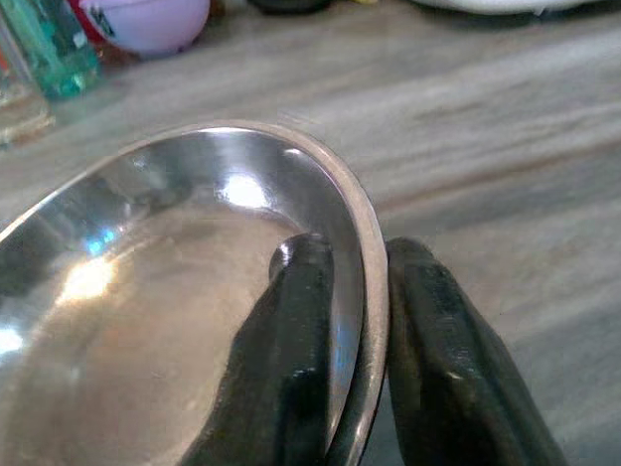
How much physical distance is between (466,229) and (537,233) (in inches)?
1.01

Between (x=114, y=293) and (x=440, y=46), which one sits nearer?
(x=114, y=293)

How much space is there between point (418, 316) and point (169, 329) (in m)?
0.106

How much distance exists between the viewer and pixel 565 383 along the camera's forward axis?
114 mm

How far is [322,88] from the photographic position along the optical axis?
29.9 cm

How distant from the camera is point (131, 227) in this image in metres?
0.177

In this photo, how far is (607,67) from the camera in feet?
0.826

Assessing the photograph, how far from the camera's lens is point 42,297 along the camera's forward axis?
6.47 inches

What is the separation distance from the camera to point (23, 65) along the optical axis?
306 millimetres

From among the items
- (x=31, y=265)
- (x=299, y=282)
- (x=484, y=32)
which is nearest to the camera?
(x=299, y=282)

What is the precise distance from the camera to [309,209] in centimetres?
14.2

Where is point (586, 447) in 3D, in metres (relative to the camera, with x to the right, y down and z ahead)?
(0.069, 0.053, 0.102)

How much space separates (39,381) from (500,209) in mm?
190

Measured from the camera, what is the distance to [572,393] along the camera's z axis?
111 millimetres

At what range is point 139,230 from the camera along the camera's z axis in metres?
0.177

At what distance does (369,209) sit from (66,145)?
0.287 meters

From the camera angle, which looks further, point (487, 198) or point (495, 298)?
point (487, 198)

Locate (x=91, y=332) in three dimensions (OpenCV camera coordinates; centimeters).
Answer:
(-8.4, 3.8, 15.6)

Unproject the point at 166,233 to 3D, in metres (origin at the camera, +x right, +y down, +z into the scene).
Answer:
(-0.062, 0.000, 0.174)

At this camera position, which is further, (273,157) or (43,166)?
(43,166)

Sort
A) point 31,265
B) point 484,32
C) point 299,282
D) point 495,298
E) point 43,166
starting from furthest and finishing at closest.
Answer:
1. point 484,32
2. point 43,166
3. point 31,265
4. point 495,298
5. point 299,282

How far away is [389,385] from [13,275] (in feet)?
0.515

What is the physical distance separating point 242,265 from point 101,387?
0.206ft
